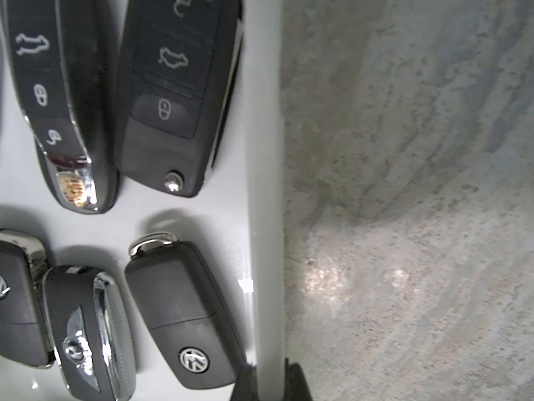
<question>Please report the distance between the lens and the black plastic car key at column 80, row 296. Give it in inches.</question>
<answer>5.2 in.</answer>
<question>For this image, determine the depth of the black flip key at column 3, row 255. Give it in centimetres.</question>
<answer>13.3 cm.</answer>
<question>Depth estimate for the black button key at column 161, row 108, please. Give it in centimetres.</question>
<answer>10.0 cm.</answer>
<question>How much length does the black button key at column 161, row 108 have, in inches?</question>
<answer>0.8 in.</answer>
